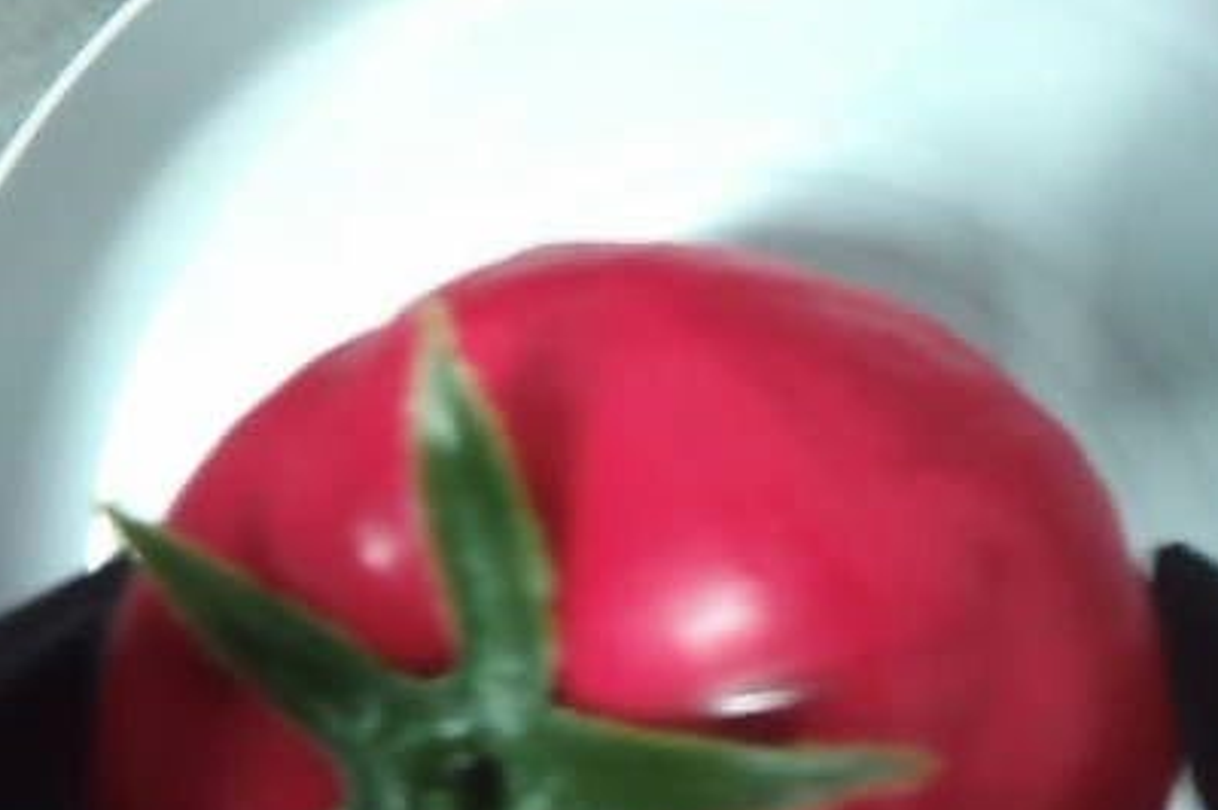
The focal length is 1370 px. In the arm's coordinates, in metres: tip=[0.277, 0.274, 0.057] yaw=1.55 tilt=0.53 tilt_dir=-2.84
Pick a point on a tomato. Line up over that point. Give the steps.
Tomato: at (823, 537)
Where the gripper would land: (659, 591)
Gap right in the picture: about 0.017 m
Gap up in the picture: about 0.008 m
Picture right, in the arm's axes = (cos(yaw), sin(yaw)) = (cos(1.55), sin(1.55)) = (0.021, 1.000)
Picture up, in the arm's axes = (-sin(yaw), cos(yaw)) = (-1.000, 0.021)
Move = gap right * picture right + gap up * picture up = 0.017 * (0.021, 1.000) + 0.008 * (-1.000, 0.021) = (-0.008, 0.017) m
Target = tip + move = (0.277, 0.274) + (-0.008, 0.017) = (0.269, 0.291) m
Length of the move = sqrt((-0.008)^2 + 0.017^2) = 0.019 m
Already lined up (within 0.02 m)? 0.019 < 0.02, so yes
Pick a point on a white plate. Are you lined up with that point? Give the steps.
White plate: at (960, 28)
Where the gripper would land: (659, 591)
Gap right in the picture: about 0.028 m
Gap up in the picture: about 0.058 m
Picture right, in the arm's axes = (cos(yaw), sin(yaw)) = (cos(1.55), sin(1.55)) = (0.021, 1.000)
Picture up, in the arm's axes = (-sin(yaw), cos(yaw)) = (-1.000, 0.021)
Move = gap right * picture right + gap up * picture up = 0.028 * (0.021, 1.000) + 0.058 * (-1.000, 0.021) = (-0.057, 0.029) m
Target = tip + move = (0.277, 0.274) + (-0.057, 0.029) = (0.220, 0.303) m
Length of the move = sqrt((-0.057)^2 + 0.029^2) = 0.064 m
Lined up (within 0.02 m)? 0.064 >= 0.02, so no
